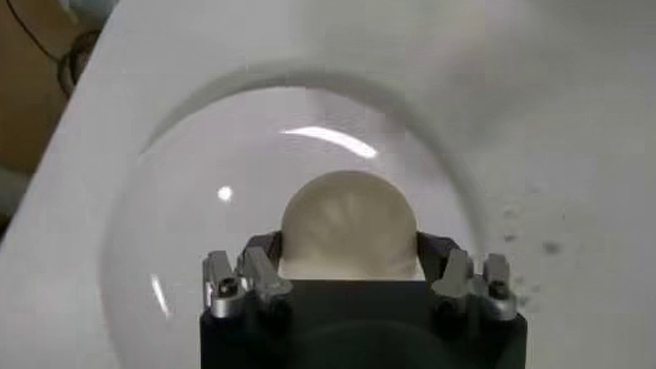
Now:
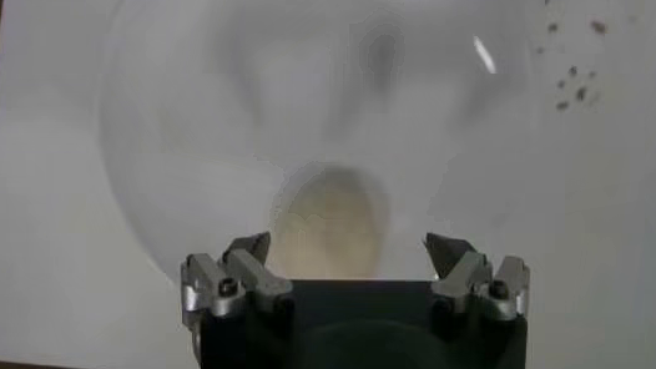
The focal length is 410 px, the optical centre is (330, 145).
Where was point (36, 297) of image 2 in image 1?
[17, 346]
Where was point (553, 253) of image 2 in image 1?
out of view
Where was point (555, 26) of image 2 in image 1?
[511, 236]
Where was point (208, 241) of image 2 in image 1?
[167, 340]
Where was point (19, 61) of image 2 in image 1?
[62, 158]
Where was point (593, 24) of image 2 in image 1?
[546, 242]
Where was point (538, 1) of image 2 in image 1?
[501, 212]
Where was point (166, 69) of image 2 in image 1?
[172, 196]
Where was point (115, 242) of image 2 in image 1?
[92, 318]
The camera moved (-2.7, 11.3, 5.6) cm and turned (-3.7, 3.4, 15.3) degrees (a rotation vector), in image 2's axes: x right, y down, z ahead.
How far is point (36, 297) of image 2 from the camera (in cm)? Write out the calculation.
Same point in image 1: (17, 346)
Lens distortion: small
With the camera's turn undone = (17, 346) rotated by (3.7, -3.4, -15.3) degrees = (52, 400)
Disparity in y = 400 − 297 = 103 px
Pixels from centre = 400 − 145 = 255 px
Depth = (focal length × move down − pixels from centre × move ahead) ÷ disparity = (410 × 11.3 − 255 × 5.6) ÷ 103 = (4633 − 1428) ÷ 103 = 3205 ÷ 103 = 31.1 cm
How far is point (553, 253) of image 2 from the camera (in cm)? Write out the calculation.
Same point in image 1: out of view, so can't triangulate
Estimated depth ≈ 35.3 cm
